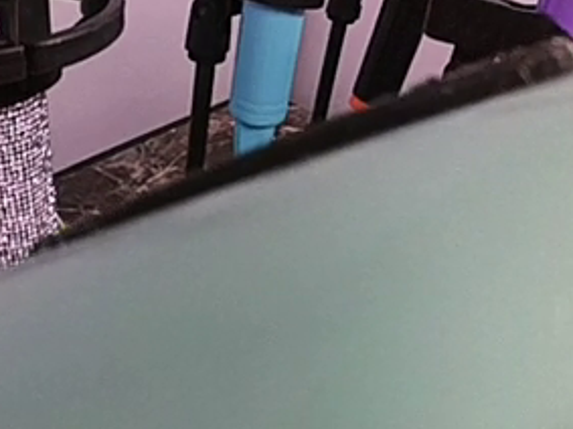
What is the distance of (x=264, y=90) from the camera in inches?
14.28

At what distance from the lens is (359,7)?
1.571 feet

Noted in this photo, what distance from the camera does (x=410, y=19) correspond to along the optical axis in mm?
456

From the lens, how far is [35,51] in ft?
0.58

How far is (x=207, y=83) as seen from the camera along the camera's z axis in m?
0.39

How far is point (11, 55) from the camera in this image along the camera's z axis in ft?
0.57

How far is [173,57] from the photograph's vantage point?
81.2cm

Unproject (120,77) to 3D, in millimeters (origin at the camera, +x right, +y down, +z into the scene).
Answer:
(-183, -153, 749)

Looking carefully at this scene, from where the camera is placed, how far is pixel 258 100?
365mm

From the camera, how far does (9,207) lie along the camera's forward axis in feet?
0.76
